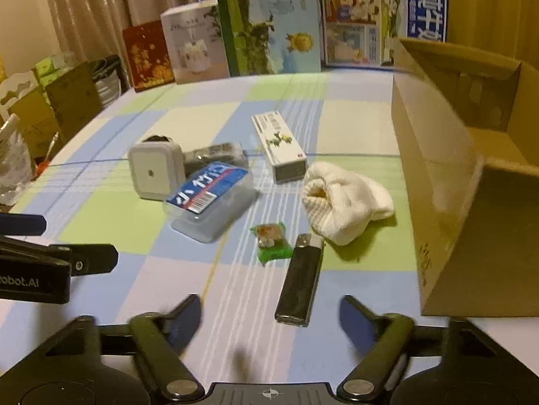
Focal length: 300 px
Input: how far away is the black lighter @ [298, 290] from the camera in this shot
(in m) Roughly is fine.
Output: The black lighter @ [298, 290] sits about 0.22 meters away.
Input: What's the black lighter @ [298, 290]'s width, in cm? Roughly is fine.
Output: Maybe 2 centimeters.
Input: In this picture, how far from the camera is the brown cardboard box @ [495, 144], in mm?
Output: About 342 millimeters.
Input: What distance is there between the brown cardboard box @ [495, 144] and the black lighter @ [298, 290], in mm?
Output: They're about 377 millimeters apart.
